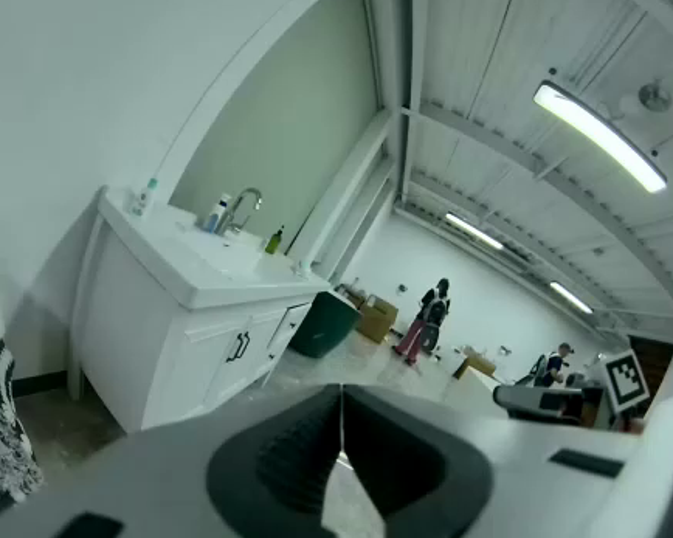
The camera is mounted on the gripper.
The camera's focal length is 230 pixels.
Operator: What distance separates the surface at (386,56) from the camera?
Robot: 1537 mm
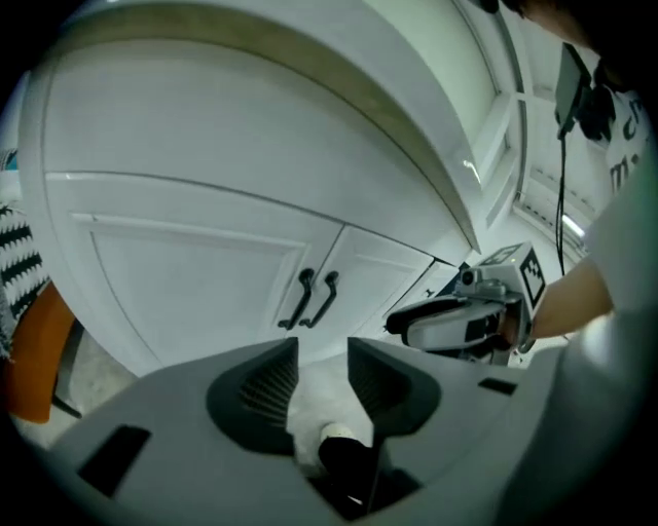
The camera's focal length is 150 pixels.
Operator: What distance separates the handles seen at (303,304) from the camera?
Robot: 188 mm
